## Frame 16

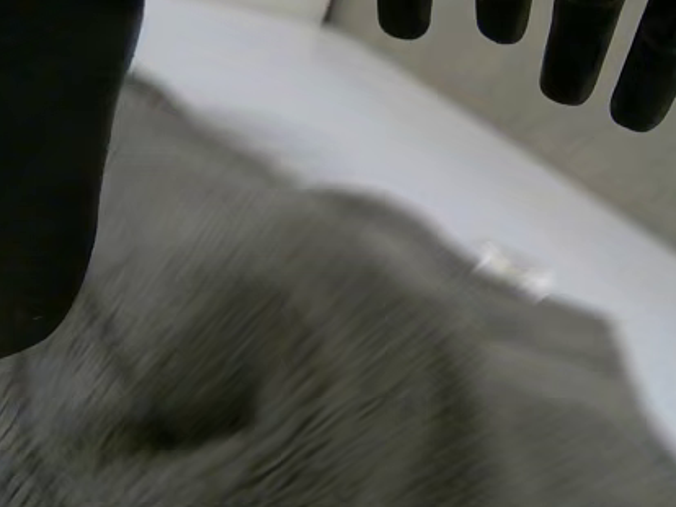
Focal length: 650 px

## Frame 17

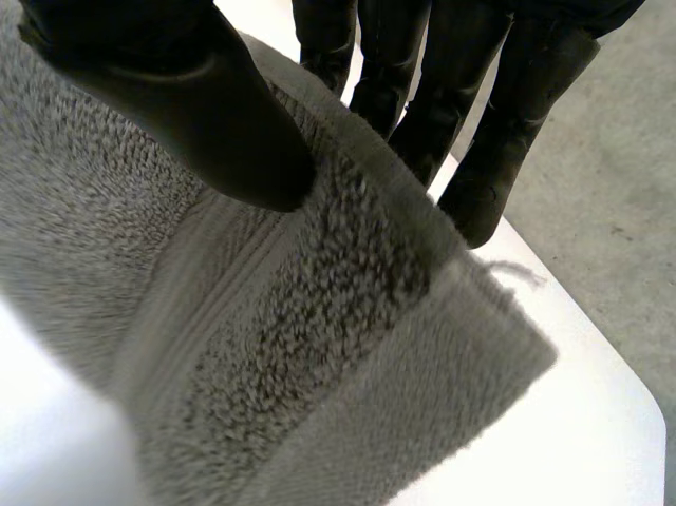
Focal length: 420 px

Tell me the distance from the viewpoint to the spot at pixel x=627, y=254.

55.9 cm.

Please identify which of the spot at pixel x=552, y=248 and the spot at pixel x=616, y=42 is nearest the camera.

The spot at pixel x=616, y=42.

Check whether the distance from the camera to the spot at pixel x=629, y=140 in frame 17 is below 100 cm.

Yes.

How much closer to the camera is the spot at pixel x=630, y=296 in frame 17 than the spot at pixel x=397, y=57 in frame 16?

25.6 cm.

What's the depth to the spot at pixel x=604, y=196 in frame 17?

56.0 cm.

